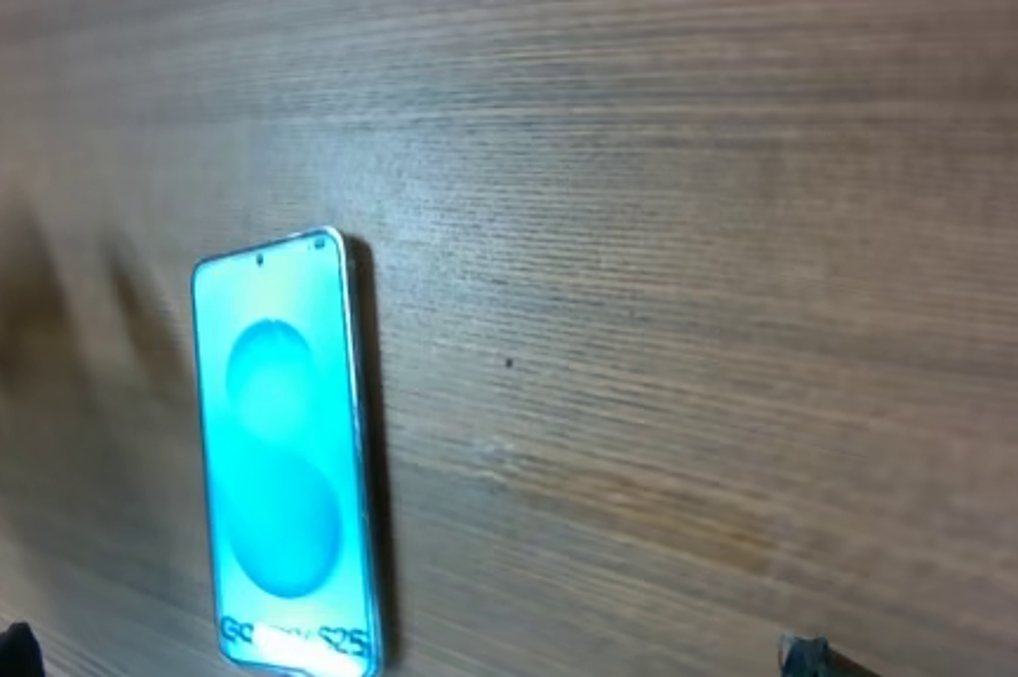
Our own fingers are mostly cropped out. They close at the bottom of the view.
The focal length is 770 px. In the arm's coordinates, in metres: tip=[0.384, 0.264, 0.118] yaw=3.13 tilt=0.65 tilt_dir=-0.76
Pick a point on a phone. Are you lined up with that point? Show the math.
Phone: pixel (273, 290)
Where the gripper would land, going straight down: (640, 526)
Gap right in the picture ~ -0.118 m
Gap up in the picture ~ 0.069 m
Picture right, in the arm's axes = (cos(yaw), sin(yaw)) = (cos(3.13), sin(3.13)) = (-1.000, 0.012)
Picture up, in the arm's axes = (-sin(yaw), cos(yaw)) = (-0.012, -1.000)
Move = gap right * picture right + gap up * picture up = -0.118 * (-1.000, 0.012) + 0.069 * (-0.012, -1.000) = (0.117, -0.070) m
Goal = tip + move = (0.384, 0.264) + (0.117, -0.070) = (0.501, 0.194) m
Distance to move = sqrt(0.117**2 + (-0.070)**2) = 0.136 m
Lined up (within 0.02 m)? 0.136 >= 0.02, so no
